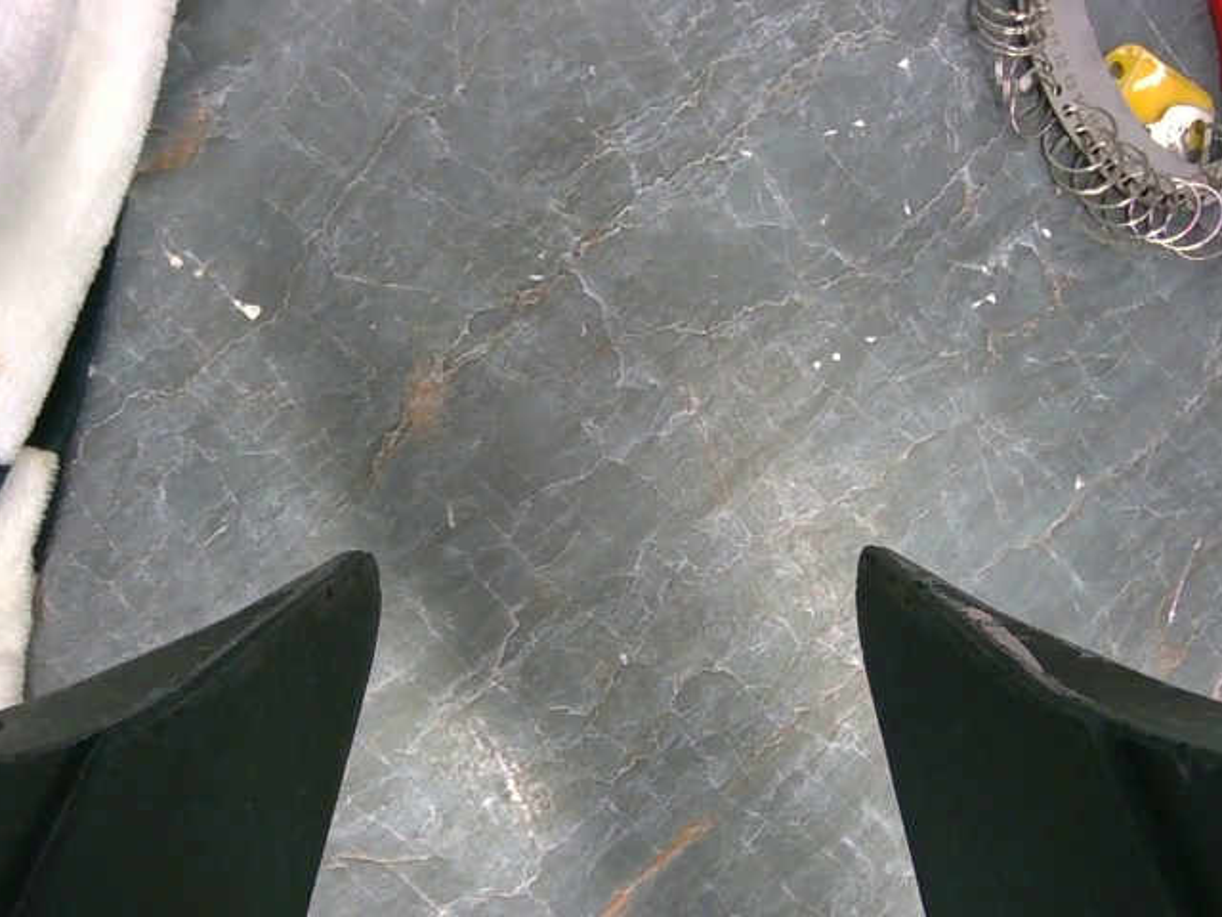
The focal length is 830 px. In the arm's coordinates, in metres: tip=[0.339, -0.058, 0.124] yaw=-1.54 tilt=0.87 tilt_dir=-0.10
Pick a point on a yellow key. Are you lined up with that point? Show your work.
Yellow key: at (1154, 85)
Spot straight below the gripper: (564, 511)
Offset right in the picture ≈ 0.208 m
Offset up in the picture ≈ 0.145 m
Picture right, in the arm's axes = (cos(yaw), sin(yaw)) = (cos(-1.54), sin(-1.54)) = (0.031, -1.000)
Picture up, in the arm's axes = (-sin(yaw), cos(yaw)) = (1.000, 0.031)
Move = offset right × picture right + offset up × picture up = 0.208 × (0.031, -1.000) + 0.145 × (1.000, 0.031) = (0.151, -0.204) m
New position = tip + move = (0.339, -0.058) + (0.151, -0.204) = (0.490, -0.262) m
Distance to move = √(0.151² + (-0.204)²) = 0.254 m
Lined up (within 0.02 m)? 0.254 ≥ 0.02, so no
